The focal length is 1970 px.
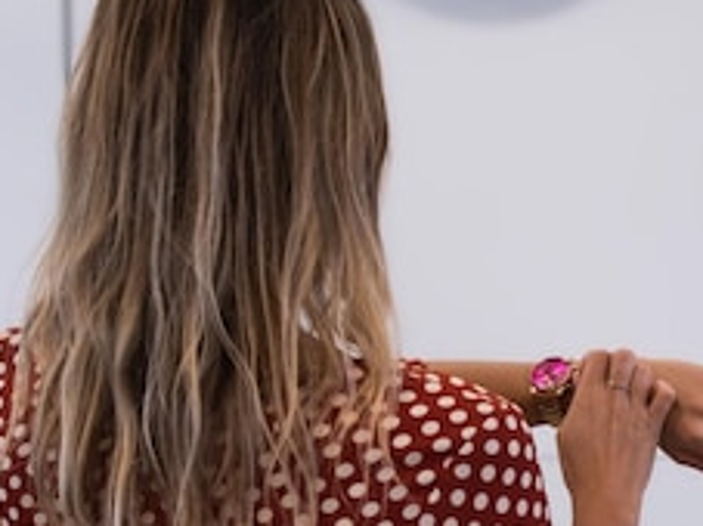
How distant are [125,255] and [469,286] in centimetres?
185

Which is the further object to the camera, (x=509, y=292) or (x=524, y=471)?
(x=509, y=292)

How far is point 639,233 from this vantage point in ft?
9.36

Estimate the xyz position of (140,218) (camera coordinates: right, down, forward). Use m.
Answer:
(-0.11, -0.02, 1.05)

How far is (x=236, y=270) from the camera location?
1.04m

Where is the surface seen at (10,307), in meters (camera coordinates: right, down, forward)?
(-0.50, 0.07, 2.98)

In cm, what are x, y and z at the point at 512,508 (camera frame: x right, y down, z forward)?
(8, 13, 102)

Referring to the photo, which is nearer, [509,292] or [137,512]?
[137,512]

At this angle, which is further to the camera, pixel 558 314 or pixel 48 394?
pixel 558 314

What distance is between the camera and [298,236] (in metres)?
1.04

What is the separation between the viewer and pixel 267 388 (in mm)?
1027

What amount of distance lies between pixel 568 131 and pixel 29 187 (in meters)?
0.80

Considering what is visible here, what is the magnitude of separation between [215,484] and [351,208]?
6.4 inches

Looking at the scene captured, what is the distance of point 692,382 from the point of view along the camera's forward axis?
1198 mm

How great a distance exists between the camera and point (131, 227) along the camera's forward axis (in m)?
1.05

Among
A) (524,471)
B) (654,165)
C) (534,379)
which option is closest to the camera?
(524,471)

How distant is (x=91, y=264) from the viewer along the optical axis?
1.07 m

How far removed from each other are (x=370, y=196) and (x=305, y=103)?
65 millimetres

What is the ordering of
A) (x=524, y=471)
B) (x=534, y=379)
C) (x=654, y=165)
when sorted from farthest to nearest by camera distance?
(x=654, y=165) > (x=534, y=379) > (x=524, y=471)

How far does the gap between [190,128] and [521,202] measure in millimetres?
1853

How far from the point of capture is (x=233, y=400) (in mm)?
1022

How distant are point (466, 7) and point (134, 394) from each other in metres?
1.90

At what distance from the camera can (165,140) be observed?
3.45 feet
